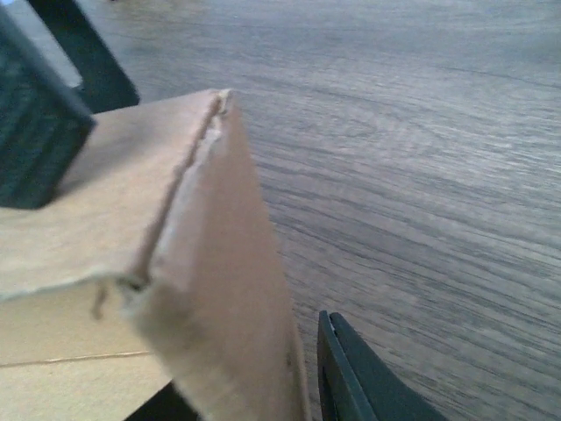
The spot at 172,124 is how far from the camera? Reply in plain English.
In camera coordinates, the spot at 172,124 has a depth of 0.064 meters.
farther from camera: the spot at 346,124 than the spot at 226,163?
Yes.
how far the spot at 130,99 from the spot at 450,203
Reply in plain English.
The distance separating the spot at 130,99 and the spot at 450,203 is roughly 0.130 meters.
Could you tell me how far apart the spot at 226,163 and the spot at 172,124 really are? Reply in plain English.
From the spot at 226,163 to the spot at 172,124 it is 0.014 meters.
